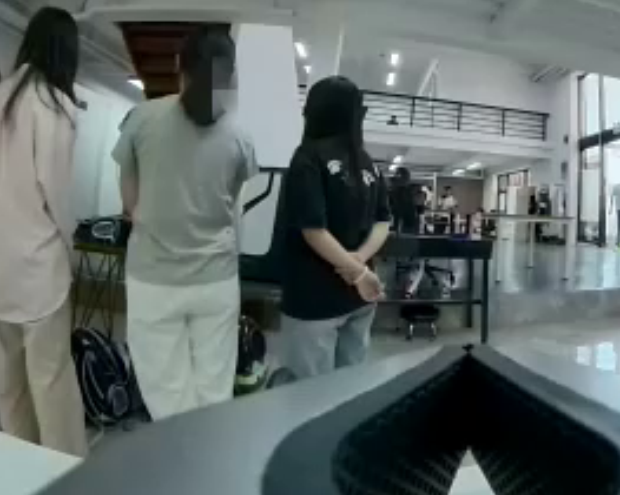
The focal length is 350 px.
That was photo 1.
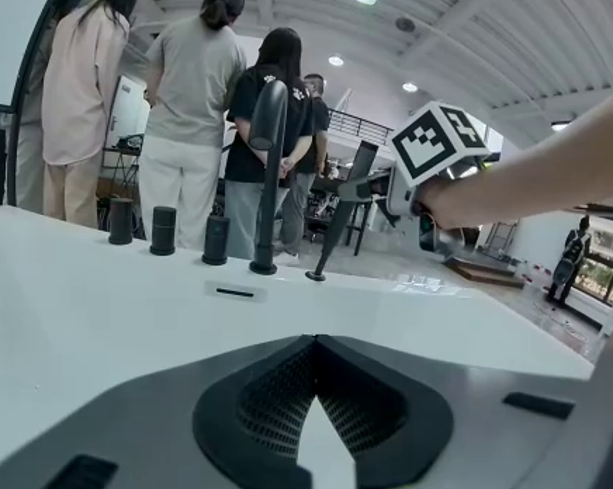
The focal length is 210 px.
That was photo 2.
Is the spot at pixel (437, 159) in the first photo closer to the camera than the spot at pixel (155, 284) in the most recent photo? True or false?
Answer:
false
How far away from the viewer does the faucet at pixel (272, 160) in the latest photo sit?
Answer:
0.34 m
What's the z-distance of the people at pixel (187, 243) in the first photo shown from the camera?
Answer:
1.05 m
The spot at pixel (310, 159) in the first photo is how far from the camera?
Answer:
1.09 m
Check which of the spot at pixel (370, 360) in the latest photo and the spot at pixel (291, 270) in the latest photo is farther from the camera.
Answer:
the spot at pixel (291, 270) in the latest photo
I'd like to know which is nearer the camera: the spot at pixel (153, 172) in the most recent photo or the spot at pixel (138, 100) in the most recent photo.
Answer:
the spot at pixel (153, 172) in the most recent photo
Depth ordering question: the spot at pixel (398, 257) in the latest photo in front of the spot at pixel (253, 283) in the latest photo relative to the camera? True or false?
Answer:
false
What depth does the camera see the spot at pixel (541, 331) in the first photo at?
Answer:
2.55 m
